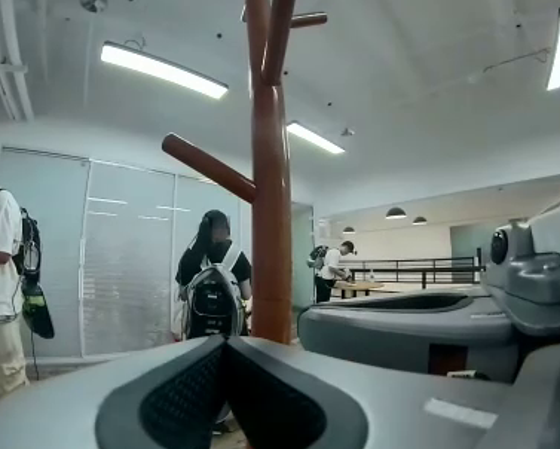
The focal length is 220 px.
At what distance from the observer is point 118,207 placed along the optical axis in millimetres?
2093

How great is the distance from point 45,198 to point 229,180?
2.69m

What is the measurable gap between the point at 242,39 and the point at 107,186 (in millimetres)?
2280

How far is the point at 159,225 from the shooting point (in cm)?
243.2

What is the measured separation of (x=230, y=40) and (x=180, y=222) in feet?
7.39

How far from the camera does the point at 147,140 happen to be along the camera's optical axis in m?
2.39

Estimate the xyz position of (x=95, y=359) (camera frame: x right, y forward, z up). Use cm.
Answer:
(-193.4, 168.7, -151.6)

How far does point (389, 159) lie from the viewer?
3905 mm

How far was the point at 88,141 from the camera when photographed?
1854 millimetres

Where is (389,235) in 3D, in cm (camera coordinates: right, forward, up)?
(272.8, 551.9, -26.4)

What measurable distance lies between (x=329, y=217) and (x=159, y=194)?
10.580 ft

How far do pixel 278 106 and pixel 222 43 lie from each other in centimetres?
276.5

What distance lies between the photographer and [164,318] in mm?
2359

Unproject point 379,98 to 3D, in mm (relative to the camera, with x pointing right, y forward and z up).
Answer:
(1609, 3242, 1917)

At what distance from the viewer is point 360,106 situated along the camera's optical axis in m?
3.41

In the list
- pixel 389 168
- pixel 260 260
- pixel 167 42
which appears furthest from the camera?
pixel 389 168

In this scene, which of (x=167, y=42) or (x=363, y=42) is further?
(x=363, y=42)

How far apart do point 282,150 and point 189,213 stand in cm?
280.8

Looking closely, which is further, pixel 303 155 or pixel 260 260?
pixel 303 155

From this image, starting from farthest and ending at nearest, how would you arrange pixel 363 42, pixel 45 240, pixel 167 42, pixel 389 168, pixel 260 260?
1. pixel 389 168
2. pixel 363 42
3. pixel 167 42
4. pixel 45 240
5. pixel 260 260

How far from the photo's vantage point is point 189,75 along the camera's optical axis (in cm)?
161.2

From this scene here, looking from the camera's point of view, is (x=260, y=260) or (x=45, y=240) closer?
(x=260, y=260)

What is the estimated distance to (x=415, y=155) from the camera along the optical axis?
3652 millimetres
